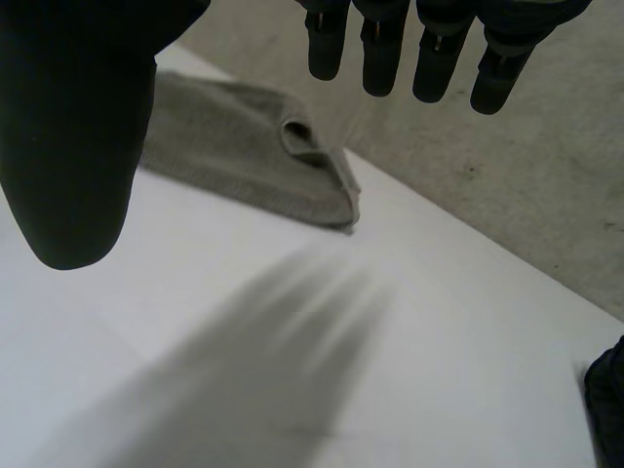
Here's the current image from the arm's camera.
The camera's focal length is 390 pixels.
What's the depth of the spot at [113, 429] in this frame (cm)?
That's 16.6 cm.
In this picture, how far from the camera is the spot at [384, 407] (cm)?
Maybe 23.7 cm.
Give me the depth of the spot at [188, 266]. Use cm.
Close to 26.6 cm.
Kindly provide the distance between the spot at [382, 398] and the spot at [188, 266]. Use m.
It comes to 0.155 m.
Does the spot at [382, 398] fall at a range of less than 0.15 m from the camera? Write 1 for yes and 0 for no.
0
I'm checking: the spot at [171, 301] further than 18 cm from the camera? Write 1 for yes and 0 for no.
1
